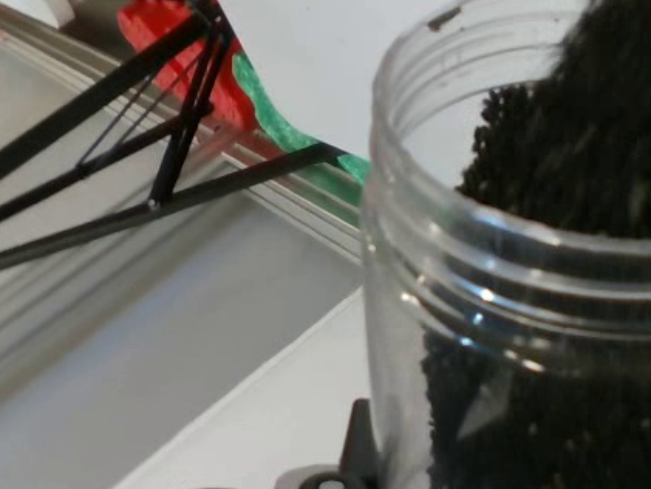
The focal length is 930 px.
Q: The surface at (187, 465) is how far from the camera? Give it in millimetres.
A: approx. 804 mm
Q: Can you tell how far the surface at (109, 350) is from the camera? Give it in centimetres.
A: approx. 97 cm
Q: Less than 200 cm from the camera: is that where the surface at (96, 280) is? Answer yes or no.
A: yes
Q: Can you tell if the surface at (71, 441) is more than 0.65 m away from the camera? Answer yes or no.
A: yes
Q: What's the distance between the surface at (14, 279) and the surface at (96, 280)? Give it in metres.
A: approx. 0.09 m
